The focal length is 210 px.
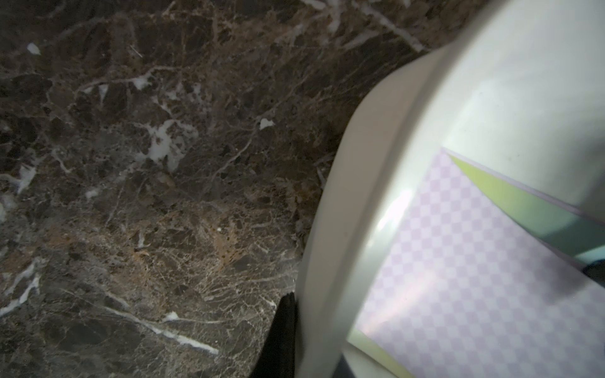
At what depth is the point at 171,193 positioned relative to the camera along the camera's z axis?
0.437 feet

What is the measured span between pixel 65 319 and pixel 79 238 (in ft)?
0.20

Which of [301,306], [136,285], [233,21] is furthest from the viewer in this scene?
[136,285]

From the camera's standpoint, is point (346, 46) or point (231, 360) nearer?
point (346, 46)

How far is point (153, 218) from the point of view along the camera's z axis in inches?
5.36

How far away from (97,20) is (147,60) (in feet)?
0.10

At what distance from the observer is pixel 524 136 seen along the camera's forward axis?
0.11 metres

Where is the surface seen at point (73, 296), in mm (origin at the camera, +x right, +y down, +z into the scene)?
(-155, 74, 146)

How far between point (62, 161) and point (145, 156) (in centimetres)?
5.2

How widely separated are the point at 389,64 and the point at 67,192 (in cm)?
20.9

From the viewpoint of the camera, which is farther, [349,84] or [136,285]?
[136,285]

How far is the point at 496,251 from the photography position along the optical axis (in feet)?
0.41

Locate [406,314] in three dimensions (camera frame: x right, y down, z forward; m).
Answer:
(0.065, 0.073, 0.125)

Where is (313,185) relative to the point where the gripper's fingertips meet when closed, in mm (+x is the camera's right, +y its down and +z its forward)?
(10, -49, 37)

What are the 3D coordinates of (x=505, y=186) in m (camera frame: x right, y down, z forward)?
(0.117, 0.002, 0.119)

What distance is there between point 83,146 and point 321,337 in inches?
6.47

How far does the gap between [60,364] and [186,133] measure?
0.631ft

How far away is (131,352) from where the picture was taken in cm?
15.5

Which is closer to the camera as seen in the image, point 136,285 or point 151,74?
point 151,74

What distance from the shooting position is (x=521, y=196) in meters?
0.12

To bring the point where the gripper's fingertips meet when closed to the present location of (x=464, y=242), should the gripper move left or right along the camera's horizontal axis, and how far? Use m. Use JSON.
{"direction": "right", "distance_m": 0.097}

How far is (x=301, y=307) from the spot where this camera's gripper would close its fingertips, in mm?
20

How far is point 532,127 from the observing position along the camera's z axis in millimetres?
113

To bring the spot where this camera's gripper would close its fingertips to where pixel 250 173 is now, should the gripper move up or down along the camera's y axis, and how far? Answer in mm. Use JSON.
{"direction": "up", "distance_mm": 56}

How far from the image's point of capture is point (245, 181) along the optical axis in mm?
132

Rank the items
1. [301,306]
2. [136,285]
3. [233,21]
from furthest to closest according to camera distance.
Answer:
[136,285]
[233,21]
[301,306]

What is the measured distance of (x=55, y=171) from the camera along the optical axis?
13.1 centimetres
